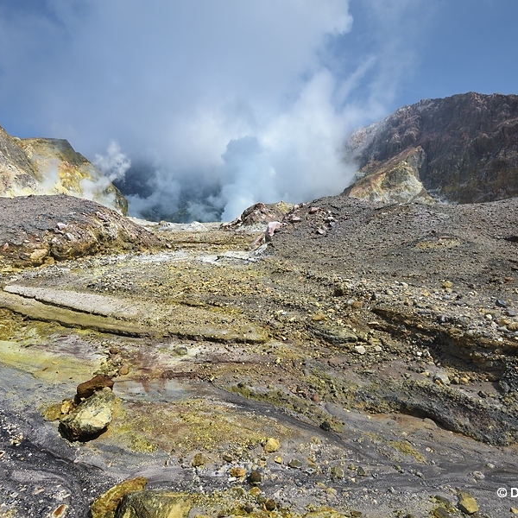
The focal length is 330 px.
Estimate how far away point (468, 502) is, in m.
2.893
